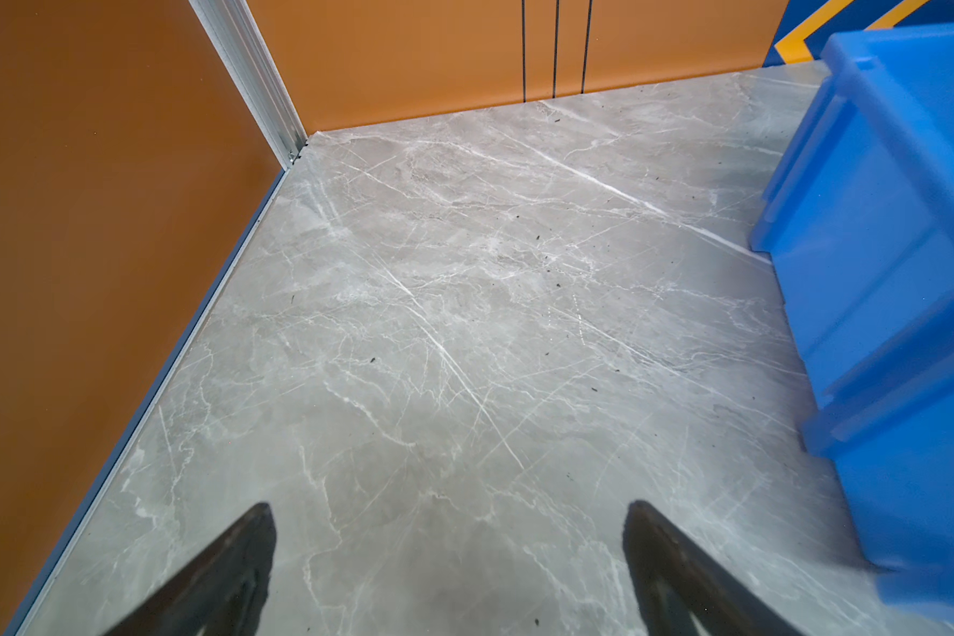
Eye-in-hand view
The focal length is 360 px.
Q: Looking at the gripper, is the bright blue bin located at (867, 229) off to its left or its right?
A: right
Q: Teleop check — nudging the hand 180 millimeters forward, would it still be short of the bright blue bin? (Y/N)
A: N
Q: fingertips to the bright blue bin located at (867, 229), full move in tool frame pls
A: 192 millimeters right, 47 millimeters up, 101 millimeters forward
